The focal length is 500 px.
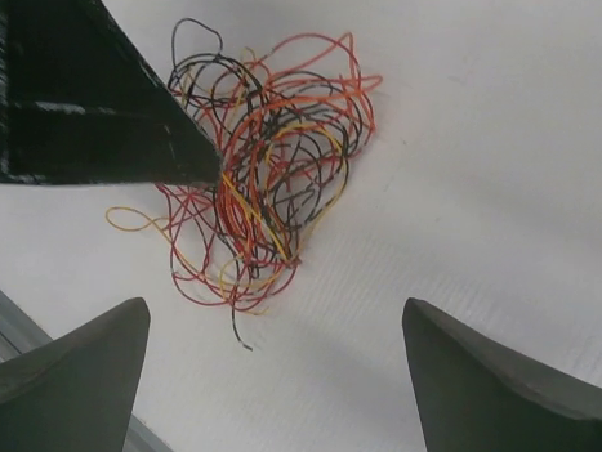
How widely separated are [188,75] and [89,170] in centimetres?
21.8

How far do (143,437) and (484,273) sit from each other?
22.4 centimetres

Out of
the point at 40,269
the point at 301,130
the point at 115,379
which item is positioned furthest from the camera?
the point at 40,269

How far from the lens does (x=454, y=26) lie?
0.979ft

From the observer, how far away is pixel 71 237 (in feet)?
1.205

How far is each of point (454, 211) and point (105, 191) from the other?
0.805ft

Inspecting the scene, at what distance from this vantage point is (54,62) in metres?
0.155

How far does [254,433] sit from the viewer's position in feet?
0.908

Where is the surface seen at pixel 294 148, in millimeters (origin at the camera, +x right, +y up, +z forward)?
(-4, 47, 314)

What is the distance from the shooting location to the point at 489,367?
0.310 ft

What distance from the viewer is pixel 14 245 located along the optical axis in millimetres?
389

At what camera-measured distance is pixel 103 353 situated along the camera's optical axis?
0.368 feet

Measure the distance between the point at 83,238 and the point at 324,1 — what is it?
0.235 meters

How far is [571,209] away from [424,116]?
9.1cm

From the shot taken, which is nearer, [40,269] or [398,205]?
[398,205]

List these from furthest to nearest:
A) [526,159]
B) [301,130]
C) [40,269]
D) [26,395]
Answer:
[40,269] > [301,130] > [526,159] > [26,395]

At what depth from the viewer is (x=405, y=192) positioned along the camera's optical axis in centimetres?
28.2

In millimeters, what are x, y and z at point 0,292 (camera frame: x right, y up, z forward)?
(-238, -53, 382)

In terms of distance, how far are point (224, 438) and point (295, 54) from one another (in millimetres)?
243

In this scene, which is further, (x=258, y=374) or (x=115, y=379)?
(x=258, y=374)

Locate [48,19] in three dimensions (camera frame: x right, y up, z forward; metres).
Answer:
(-0.077, 0.062, 0.152)

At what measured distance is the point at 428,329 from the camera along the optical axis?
12.8cm
